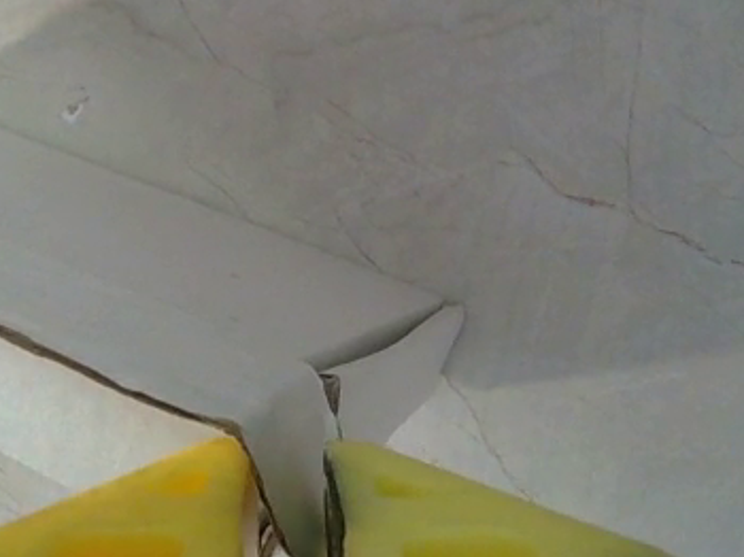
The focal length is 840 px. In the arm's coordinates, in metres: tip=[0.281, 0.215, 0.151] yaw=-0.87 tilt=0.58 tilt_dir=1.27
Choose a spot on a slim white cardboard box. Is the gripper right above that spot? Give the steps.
Slim white cardboard box: at (207, 345)
Going straight down, the gripper lands at: (292, 483)
Error right in the image ~ -0.014 m
Error up in the image ~ 0.013 m
Image right, in the arm's axes = (cos(yaw), sin(yaw)) = (cos(-0.87), sin(-0.87)) = (0.645, -0.764)
Image up, in the arm's axes = (-sin(yaw), cos(yaw)) = (0.764, 0.645)
Move = error right * image right + error up * image up = -0.014 * (0.645, -0.764) + 0.013 * (0.764, 0.645) = (0.001, 0.019) m
Goal = tip + move = (0.281, 0.215) + (0.001, 0.019) = (0.282, 0.234) m
Length of the move = sqrt(0.001**2 + 0.019**2) = 0.019 m
Lined up (within 0.02 m)? 0.019 < 0.02, so yes
